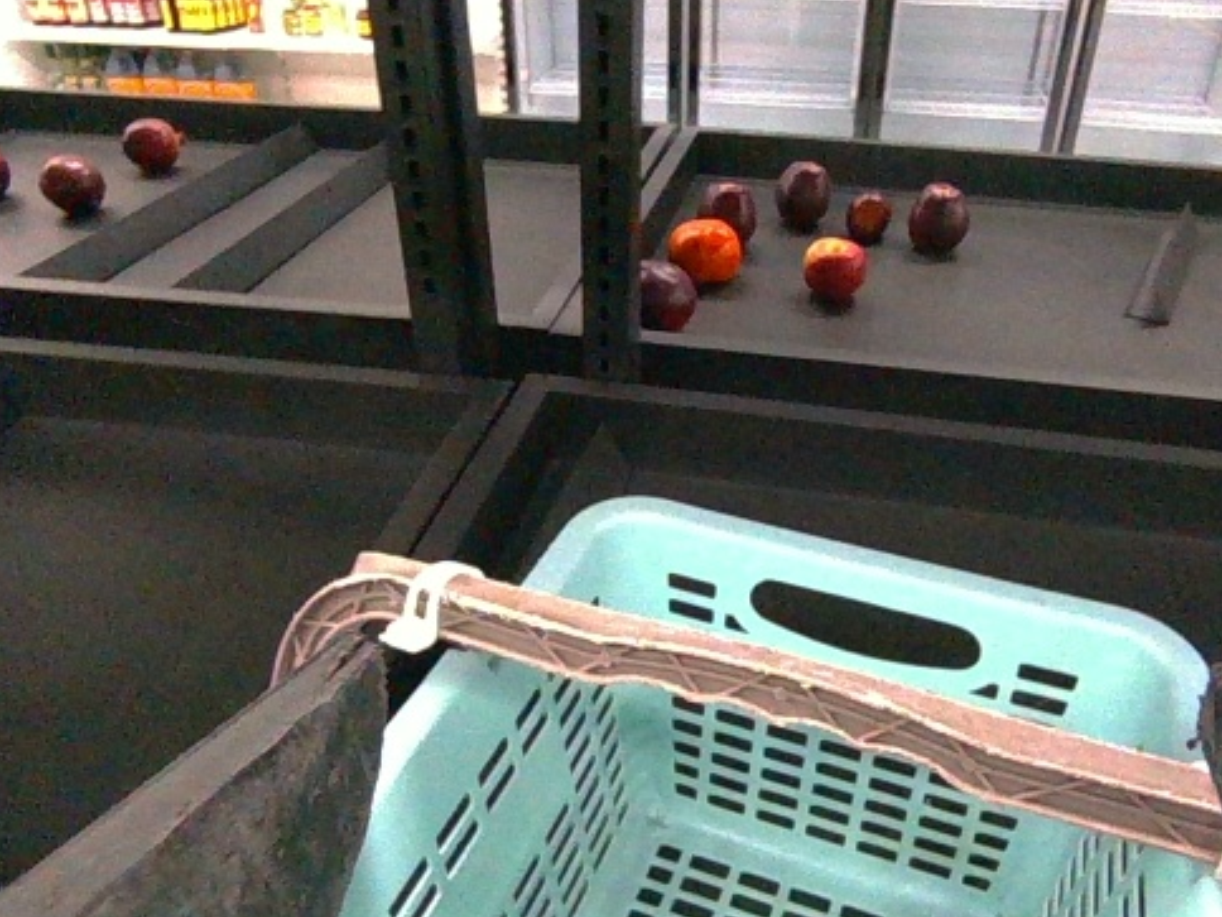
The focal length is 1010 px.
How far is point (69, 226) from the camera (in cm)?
132.0
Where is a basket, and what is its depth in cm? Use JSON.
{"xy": [629, 867], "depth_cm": 53.1}
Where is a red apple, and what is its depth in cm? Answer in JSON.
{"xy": [836, 263], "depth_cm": 116.4}
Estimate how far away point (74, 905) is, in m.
0.061
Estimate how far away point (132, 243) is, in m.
1.255
